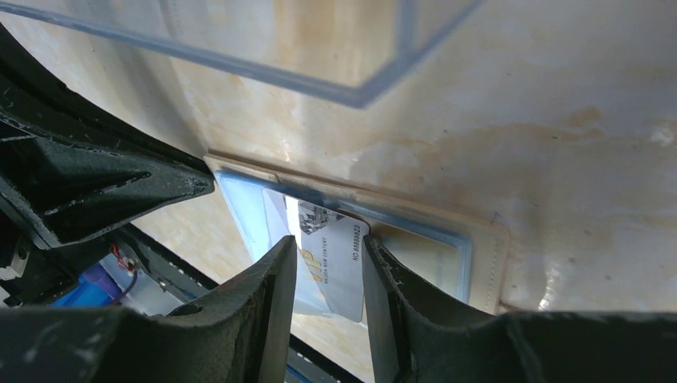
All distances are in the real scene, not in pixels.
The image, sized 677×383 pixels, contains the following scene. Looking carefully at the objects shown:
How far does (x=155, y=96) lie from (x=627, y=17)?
20.5cm

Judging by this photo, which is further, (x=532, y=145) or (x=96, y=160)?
(x=96, y=160)

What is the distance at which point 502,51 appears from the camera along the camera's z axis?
8.3 cm

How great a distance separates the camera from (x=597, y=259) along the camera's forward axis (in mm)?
101

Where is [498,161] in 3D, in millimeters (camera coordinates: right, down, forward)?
(47, -9, 100)

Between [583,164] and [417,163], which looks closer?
[583,164]

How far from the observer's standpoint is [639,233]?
90 mm

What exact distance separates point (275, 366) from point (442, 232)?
2.92 inches

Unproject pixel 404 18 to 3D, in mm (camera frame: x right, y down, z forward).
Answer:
(17, -46, 91)

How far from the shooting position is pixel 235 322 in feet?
0.206

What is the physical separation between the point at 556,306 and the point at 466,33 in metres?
0.098

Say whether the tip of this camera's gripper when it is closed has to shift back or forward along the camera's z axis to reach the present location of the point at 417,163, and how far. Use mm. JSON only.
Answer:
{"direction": "back", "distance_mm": 32}

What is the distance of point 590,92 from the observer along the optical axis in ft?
0.254

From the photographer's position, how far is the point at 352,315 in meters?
0.203

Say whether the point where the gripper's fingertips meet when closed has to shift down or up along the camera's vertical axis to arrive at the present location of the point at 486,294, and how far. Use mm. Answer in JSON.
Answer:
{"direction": "down", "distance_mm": 19}

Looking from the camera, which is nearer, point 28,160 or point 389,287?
point 389,287

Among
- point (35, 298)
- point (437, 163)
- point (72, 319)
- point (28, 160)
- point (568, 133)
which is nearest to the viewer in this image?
point (72, 319)

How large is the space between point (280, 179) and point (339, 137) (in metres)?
0.050

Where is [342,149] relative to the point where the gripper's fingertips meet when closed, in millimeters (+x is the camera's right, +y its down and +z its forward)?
(5, -38, -15)

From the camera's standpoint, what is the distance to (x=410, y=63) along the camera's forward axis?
0.320 ft

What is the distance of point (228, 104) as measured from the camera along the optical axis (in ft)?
0.521

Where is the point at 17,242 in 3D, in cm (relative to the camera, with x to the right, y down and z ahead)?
(-14.8, 2.2, 15.7)

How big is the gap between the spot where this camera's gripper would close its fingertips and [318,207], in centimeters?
1.8

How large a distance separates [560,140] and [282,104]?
0.097 meters

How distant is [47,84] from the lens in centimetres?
15.1

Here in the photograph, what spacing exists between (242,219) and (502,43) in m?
0.163

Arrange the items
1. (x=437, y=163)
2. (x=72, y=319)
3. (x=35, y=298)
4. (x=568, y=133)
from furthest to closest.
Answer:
(x=35, y=298) → (x=437, y=163) → (x=568, y=133) → (x=72, y=319)
